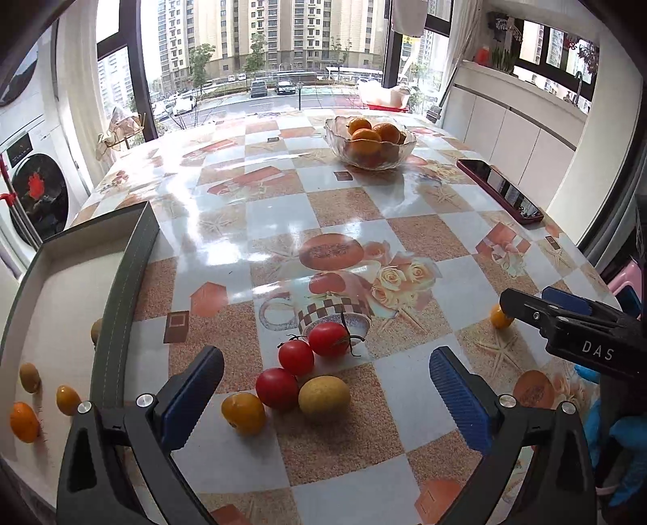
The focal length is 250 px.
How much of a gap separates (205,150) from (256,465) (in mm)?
447

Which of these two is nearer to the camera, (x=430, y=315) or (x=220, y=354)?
(x=220, y=354)

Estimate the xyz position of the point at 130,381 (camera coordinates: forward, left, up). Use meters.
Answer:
(0.122, 0.135, -0.073)

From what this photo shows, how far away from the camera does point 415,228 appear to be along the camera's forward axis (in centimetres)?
23.1

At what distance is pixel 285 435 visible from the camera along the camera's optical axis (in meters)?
0.116

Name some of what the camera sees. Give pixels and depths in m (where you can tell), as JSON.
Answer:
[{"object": "yellow lemon-like fruit", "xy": [324, 398], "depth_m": 0.111}, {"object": "washing machine", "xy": [37, 194]}, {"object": "dark-rimmed tray", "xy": [130, 283], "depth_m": 0.154}, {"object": "small orange fruit", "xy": [244, 413], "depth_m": 0.107}]

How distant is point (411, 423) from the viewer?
4.77 inches

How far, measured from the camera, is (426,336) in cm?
15.8

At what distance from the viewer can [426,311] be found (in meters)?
0.171

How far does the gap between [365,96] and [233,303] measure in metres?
1.678

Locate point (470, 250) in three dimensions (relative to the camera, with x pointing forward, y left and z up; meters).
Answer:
(0.215, -0.142, 0.026)

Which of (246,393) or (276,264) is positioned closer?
(246,393)

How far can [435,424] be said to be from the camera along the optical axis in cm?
11.9

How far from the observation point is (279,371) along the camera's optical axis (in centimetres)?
12.4

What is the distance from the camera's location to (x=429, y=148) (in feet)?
1.275

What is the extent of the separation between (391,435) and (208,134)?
22.07 inches

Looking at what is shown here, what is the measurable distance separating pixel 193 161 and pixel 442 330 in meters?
0.405
